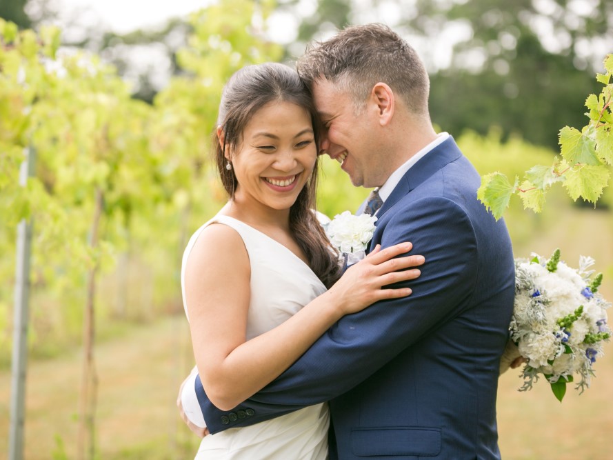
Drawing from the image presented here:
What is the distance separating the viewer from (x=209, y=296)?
7.40 feet

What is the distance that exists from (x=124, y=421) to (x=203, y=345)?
5.90m

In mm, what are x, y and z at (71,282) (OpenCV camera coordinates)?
(-1827, 407, 5097)

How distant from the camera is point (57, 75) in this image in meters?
4.24

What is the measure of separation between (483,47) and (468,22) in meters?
2.78

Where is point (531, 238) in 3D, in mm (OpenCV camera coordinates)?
(8162, 324, 23754)

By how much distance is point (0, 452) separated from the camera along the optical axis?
21.1 ft

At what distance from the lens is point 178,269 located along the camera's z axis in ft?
21.3

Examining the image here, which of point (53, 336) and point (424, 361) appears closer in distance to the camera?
point (424, 361)

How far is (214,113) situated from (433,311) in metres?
3.97

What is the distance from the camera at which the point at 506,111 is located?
4594 centimetres

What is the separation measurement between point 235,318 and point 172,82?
165 inches

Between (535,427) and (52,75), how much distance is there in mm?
6117

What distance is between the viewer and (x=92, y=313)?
15.8 feet

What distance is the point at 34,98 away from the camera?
4.43 m

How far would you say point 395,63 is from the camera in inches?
101

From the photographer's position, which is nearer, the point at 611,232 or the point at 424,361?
the point at 424,361

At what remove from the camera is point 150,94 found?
129ft

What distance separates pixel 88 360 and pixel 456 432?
328cm

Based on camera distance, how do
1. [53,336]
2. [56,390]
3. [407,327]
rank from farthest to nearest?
[53,336] > [56,390] > [407,327]

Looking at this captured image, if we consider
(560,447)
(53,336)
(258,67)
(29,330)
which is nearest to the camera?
(258,67)

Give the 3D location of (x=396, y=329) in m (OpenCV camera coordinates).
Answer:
(0.29, 0.32, 2.13)

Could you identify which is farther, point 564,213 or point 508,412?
point 564,213
